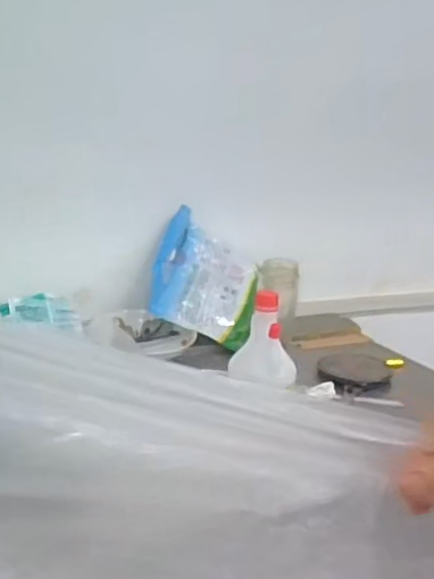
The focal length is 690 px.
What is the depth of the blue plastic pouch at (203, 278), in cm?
129.5
